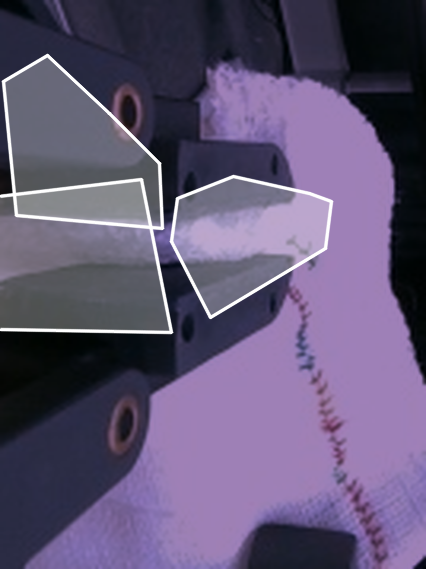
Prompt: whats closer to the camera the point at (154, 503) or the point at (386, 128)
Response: point at (154, 503)

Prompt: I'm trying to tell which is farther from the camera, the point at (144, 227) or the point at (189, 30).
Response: point at (189, 30)

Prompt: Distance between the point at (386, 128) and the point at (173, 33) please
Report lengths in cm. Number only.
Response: 88

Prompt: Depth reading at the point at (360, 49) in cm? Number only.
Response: 191

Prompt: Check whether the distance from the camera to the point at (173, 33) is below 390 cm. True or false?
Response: True.

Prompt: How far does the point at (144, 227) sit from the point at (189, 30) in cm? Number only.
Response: 177

